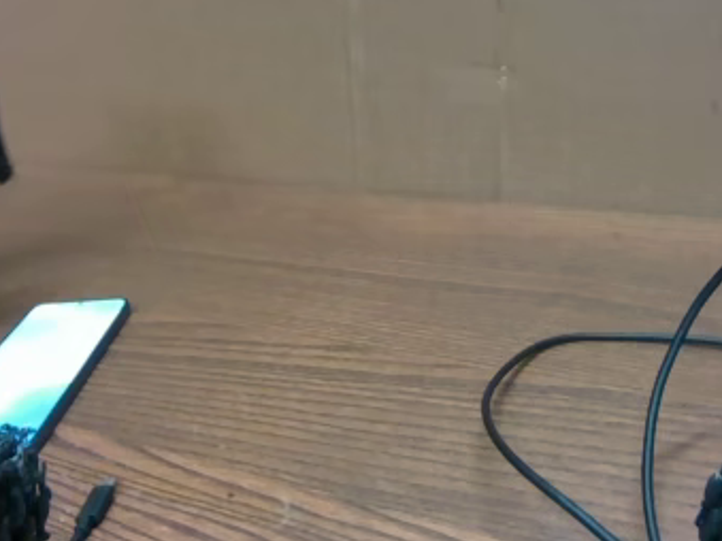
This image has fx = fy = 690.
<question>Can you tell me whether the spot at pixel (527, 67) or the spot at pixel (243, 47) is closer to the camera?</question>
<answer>spot at pixel (527, 67)</answer>
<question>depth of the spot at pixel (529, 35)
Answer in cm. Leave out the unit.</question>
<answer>56.7</answer>
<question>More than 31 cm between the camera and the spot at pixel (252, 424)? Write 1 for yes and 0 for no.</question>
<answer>1</answer>
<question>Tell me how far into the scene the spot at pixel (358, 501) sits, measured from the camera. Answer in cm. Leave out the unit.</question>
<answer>33.9</answer>
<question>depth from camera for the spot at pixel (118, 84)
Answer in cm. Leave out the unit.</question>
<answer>77.5</answer>
